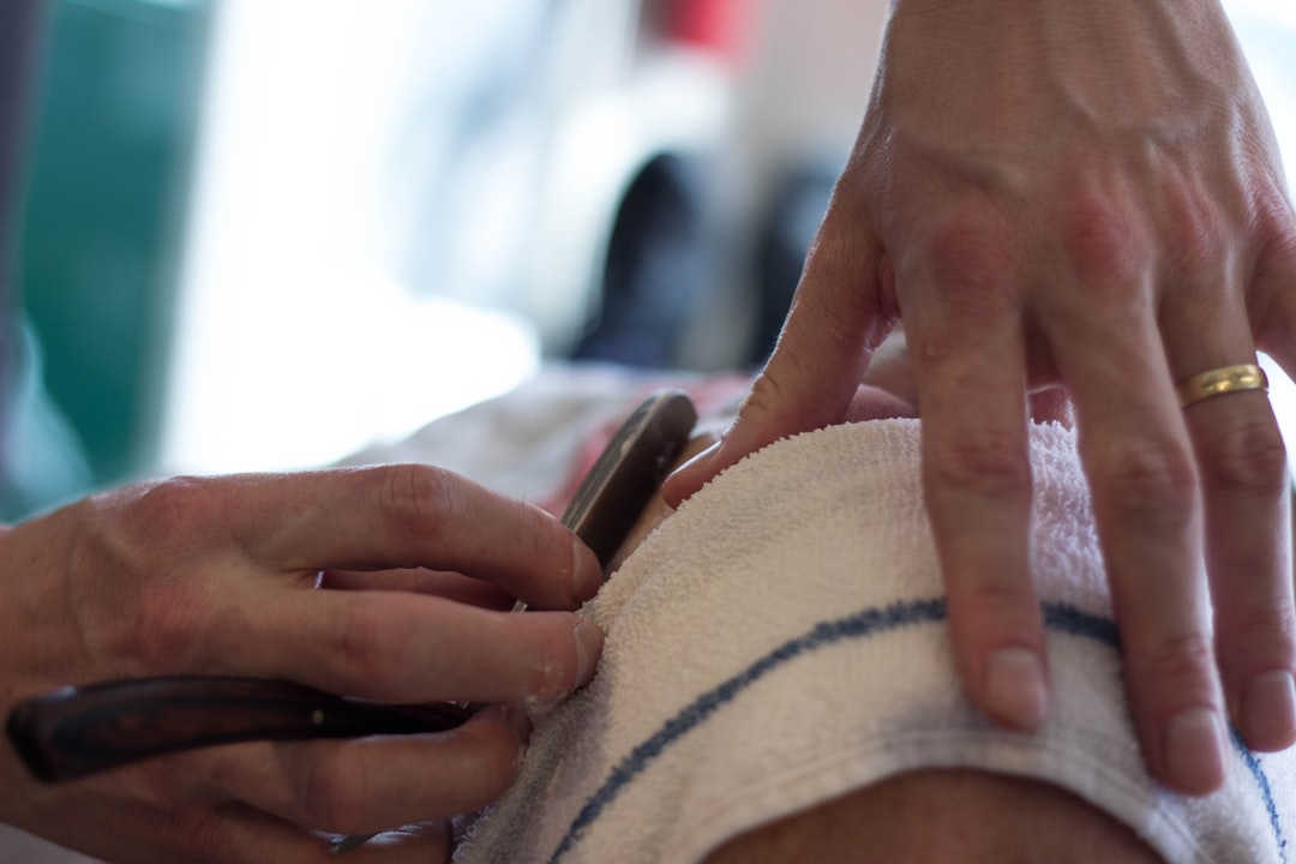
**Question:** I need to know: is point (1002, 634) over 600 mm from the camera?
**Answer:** nope

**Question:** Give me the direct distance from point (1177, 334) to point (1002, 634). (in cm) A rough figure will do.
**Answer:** 9 cm

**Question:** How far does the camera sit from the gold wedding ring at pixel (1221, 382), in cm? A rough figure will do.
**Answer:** 39 cm

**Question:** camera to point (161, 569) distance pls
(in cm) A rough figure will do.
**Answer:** 41 cm

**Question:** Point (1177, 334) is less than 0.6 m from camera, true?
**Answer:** yep

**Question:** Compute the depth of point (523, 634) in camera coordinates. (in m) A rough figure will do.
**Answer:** 0.39 m

